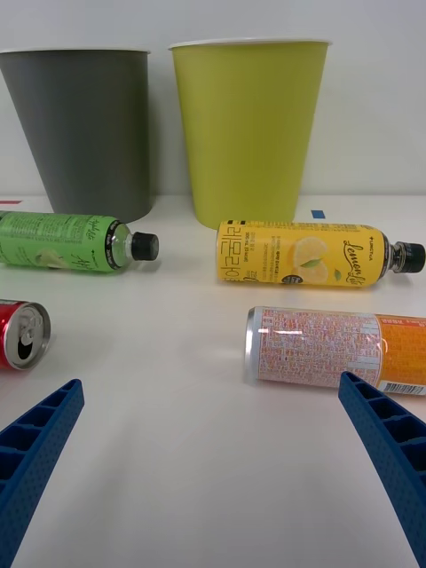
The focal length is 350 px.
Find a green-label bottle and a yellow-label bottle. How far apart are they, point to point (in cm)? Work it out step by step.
Green-label bottle: pixel (99, 243), depth ≈ 37.1 cm
Yellow-label bottle: pixel (248, 251), depth ≈ 34.5 cm
Gap across the image ≈ 15.6 cm
Depth gap = 37.1 - 34.5 = 2.6 cm
Distance = √(gap across the image² + depth gap²) = √(15.6² + 2.6²) = 15.8 cm
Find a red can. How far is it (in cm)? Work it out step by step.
Position in the image: (24, 334)
Edges: (25, 302), (25, 369)
Apparent size = 369 - 302 = 67 px
True size ≈ 5.3 cm
Distance = focal length · true size / apparent size = 350 · 5.3 / 67 = 27.7 cm
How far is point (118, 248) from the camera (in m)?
0.38
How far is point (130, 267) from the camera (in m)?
0.42
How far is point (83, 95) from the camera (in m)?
0.42
